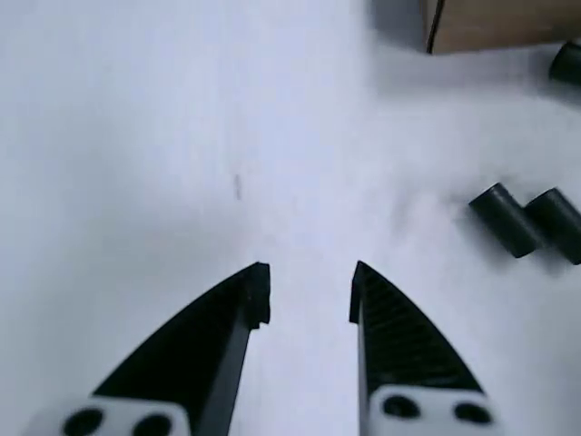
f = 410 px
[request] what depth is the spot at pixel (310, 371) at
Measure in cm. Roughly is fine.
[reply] Estimated at 21 centimeters.
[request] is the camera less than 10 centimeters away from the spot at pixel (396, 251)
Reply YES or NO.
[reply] NO
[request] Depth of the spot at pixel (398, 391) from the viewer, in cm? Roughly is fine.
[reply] Roughly 8 centimeters.
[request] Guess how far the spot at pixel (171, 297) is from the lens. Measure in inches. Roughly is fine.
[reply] I'd say 9 inches.
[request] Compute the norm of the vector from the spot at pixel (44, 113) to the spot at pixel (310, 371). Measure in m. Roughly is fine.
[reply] Just about 0.24 meters.
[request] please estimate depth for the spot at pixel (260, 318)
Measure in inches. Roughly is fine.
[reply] It's about 5 inches away.
